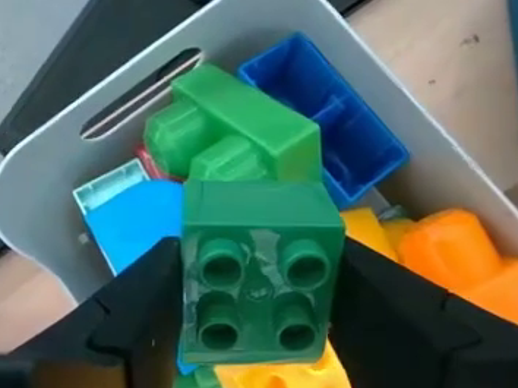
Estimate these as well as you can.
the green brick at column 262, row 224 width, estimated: 29 mm
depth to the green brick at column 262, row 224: 87 mm
